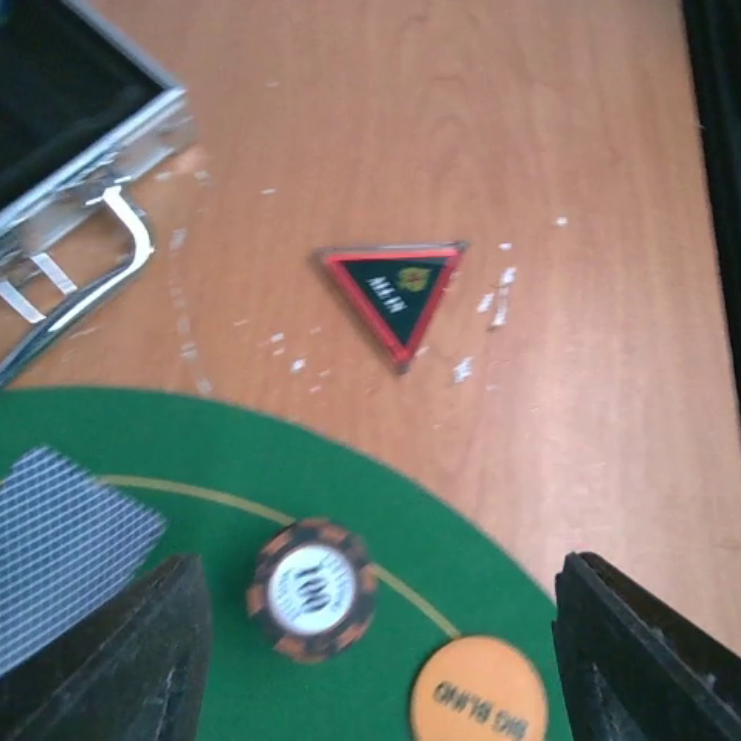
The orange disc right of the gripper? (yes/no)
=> Yes.
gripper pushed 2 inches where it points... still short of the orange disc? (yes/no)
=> Yes.
